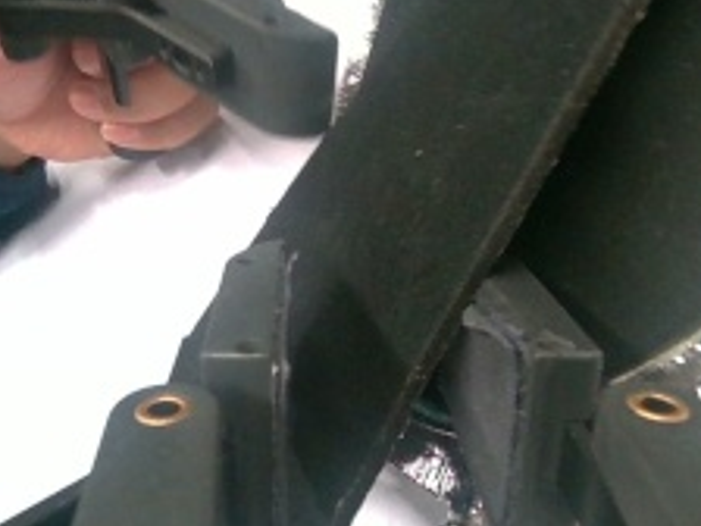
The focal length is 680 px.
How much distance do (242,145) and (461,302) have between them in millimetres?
173

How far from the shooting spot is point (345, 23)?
10.27 inches

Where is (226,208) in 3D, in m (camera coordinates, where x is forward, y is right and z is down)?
(0.222, -0.041, -0.018)

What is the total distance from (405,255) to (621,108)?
5.0 cm

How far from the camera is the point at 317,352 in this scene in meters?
0.097

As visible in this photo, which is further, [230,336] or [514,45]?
[514,45]

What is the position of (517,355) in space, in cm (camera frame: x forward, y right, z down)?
(7.4, 1.8, 1.0)

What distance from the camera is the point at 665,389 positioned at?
7.1cm

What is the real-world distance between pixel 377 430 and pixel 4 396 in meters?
0.178

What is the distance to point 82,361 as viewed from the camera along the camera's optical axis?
0.681ft

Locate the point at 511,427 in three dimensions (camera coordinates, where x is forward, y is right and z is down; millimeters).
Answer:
(74, 17, 18)

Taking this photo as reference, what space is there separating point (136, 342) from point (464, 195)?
14.3 cm

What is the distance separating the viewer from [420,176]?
9.3 centimetres

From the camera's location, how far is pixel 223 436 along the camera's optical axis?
0.068 meters

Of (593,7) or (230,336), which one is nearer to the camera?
(230,336)

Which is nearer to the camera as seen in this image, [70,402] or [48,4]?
[48,4]

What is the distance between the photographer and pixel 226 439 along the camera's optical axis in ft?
0.224

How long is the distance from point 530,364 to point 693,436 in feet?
0.052

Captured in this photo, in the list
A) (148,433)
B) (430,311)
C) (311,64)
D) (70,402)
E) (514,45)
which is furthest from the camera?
(70,402)

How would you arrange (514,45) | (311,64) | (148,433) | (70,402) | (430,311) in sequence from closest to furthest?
(148,433) < (430,311) < (514,45) < (311,64) < (70,402)

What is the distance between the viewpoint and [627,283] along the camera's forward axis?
0.095 metres

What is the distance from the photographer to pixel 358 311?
0.308ft

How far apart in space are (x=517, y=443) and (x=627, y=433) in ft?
0.041
